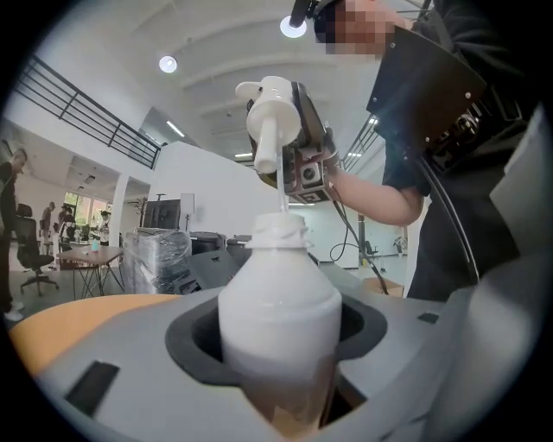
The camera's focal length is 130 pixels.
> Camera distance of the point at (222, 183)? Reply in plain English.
I'd estimate 3.31m.
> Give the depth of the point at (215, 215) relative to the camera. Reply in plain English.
Roughly 3.21m.
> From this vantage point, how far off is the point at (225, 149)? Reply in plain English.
Close to 8.12m.
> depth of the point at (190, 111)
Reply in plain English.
The depth is 4.72m.
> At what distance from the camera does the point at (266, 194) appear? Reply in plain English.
I'd say 3.15m.
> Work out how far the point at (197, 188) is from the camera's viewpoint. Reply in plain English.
Approximately 3.37m.
